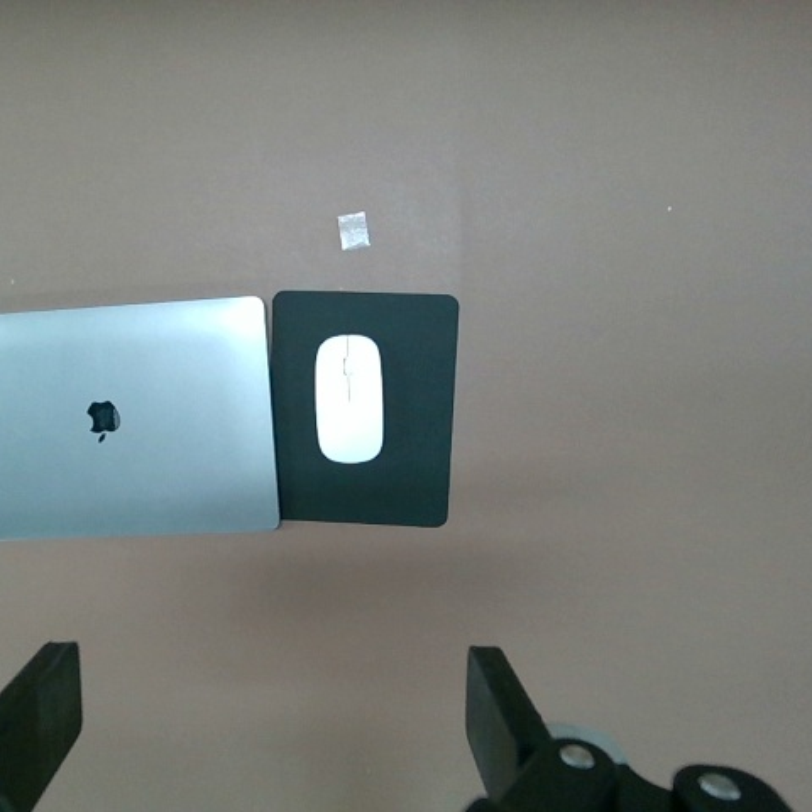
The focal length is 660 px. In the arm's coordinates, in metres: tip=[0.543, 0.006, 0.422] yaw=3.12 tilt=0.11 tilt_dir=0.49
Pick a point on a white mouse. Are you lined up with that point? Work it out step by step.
White mouse: pixel (347, 362)
Spot straight below the gripper: (350, 415)
Offset right in the picture ≈ -0.002 m
Offset up in the picture ≈ 0.047 m
Picture right, in the arm's axes = (cos(yaw), sin(yaw)) = (cos(3.12), sin(3.12)) = (-1.000, 0.022)
Picture up, in the arm's axes = (-sin(yaw), cos(yaw)) = (-0.022, -1.000)
Move = offset right × picture right + offset up × picture up = -0.002 × (-1.000, 0.022) + 0.047 × (-0.022, -1.000) = (0.001, -0.047) m
New position = tip + move = (0.543, 0.006) + (0.001, -0.047) = (0.544, -0.041) m
Distance to move = √(0.001² + (-0.047)²) = 0.047 m
Lined up (within 0.02 m)? 0.047 ≥ 0.02, so no
